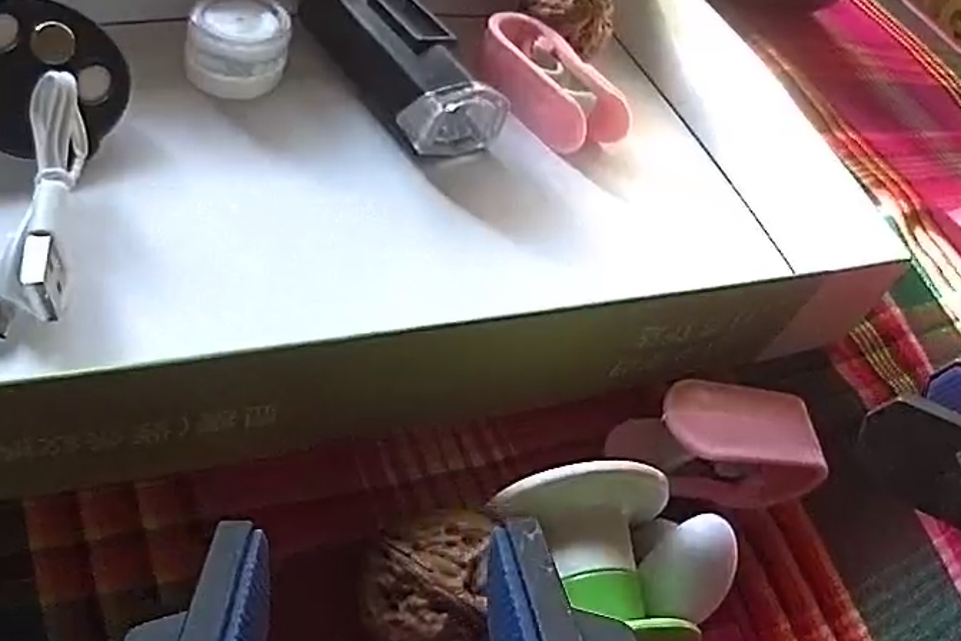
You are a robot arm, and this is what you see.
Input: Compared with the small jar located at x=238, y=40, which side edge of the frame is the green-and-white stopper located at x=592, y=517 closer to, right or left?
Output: Right.
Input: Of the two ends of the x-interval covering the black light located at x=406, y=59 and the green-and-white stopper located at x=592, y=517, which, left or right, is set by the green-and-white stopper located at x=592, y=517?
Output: Right.
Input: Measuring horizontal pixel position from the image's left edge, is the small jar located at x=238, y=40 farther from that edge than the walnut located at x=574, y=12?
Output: No.
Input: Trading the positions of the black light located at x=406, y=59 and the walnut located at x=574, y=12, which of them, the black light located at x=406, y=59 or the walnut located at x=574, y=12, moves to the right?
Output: The black light.
